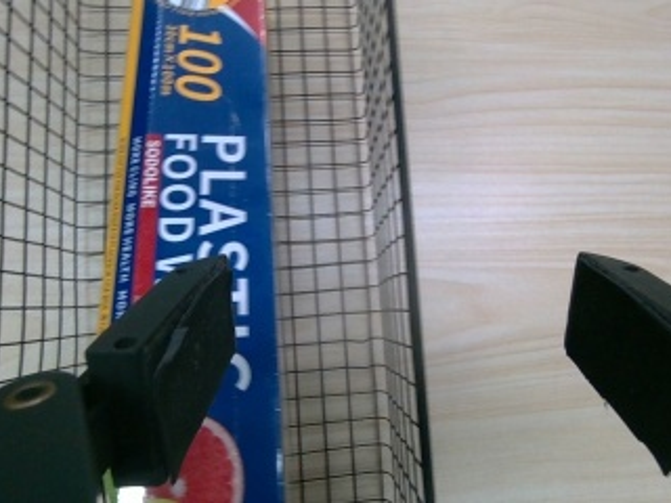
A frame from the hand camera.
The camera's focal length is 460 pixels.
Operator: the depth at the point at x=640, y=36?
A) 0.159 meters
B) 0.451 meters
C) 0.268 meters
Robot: C) 0.268 meters
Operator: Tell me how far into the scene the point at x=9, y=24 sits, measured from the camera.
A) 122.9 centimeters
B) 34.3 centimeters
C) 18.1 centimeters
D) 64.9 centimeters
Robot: C) 18.1 centimeters
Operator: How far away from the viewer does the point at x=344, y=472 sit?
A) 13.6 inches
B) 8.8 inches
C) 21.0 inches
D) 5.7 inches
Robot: B) 8.8 inches
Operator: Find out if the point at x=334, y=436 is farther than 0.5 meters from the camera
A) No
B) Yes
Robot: A) No
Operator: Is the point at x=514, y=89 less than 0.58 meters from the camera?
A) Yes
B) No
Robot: A) Yes
